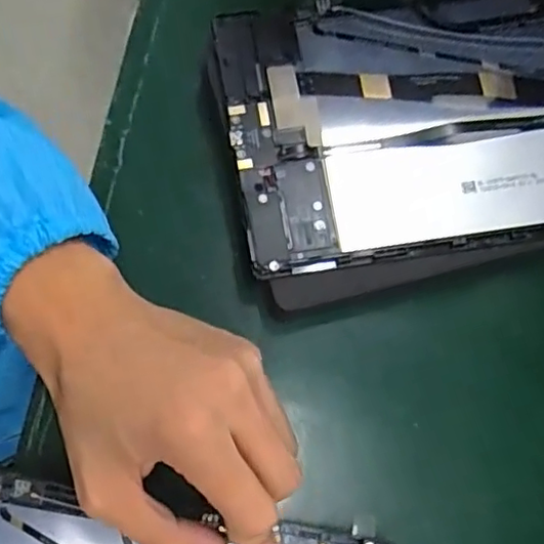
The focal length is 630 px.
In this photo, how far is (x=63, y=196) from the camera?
0.987ft

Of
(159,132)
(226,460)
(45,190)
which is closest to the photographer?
(226,460)

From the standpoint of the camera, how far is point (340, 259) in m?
0.331

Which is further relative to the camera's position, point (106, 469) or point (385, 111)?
point (385, 111)

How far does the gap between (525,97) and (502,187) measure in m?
0.054

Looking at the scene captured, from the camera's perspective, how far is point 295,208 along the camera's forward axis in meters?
0.334

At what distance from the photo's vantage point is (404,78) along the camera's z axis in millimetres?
369

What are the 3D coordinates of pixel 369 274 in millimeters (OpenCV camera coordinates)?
(49, 2, 334)

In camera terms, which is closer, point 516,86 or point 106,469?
point 106,469

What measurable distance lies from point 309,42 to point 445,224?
0.124m

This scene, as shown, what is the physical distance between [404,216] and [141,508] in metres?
0.196

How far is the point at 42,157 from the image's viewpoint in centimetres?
30.8

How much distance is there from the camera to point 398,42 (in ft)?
1.227

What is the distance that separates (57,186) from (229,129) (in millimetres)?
96

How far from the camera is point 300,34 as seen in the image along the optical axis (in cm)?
36.9

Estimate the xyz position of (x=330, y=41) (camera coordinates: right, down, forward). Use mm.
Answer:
(30, -123, 370)

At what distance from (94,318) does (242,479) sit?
0.102 m

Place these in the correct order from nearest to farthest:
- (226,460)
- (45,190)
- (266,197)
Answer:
(226,460), (45,190), (266,197)

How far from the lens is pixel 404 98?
14.41 inches

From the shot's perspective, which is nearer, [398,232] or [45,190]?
[45,190]

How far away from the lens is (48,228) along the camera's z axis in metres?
0.292

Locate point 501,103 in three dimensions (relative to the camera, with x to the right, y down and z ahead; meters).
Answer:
(0.120, -0.087, 0.367)

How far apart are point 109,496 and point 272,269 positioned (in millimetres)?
137
